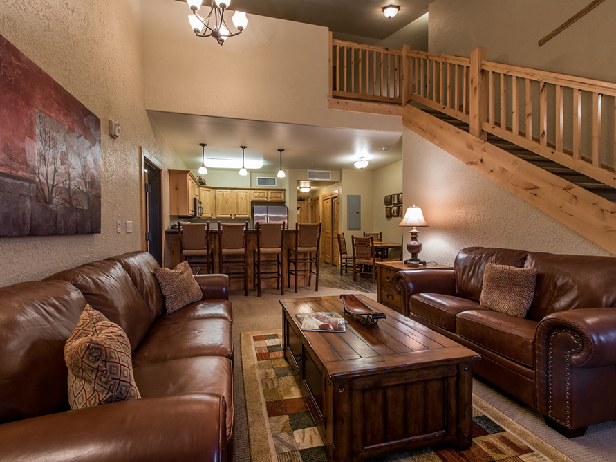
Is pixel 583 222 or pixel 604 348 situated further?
pixel 583 222

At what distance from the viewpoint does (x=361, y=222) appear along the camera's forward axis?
301 inches

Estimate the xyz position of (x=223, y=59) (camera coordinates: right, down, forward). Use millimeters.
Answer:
(-1129, -2285, 3830)

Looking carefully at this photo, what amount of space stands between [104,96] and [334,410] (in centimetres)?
280

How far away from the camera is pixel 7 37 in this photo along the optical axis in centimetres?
126

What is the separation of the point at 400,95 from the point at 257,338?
4.23 metres

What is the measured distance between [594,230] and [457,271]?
1.06 m

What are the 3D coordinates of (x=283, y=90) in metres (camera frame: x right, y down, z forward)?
(-0.35, -1.99, 4.12)

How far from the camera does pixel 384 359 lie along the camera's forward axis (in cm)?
139

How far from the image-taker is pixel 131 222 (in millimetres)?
2978

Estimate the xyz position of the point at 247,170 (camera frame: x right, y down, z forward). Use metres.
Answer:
(-1.64, -1.63, 7.79)

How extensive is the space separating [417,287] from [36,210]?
116 inches

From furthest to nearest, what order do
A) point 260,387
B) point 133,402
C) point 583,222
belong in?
point 583,222 > point 260,387 > point 133,402

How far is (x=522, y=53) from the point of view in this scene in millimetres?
3704

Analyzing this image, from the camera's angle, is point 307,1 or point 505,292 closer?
point 505,292

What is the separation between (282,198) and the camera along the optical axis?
808cm

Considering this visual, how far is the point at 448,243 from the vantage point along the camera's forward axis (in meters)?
3.87

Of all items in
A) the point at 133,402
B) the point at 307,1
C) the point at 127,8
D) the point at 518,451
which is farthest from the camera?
the point at 307,1

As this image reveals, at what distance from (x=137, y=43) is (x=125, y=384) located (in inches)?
150

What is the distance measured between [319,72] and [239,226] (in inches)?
103

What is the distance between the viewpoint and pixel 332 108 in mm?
4360

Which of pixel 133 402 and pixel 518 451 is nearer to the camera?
pixel 133 402

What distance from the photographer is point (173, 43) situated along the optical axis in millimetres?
3641
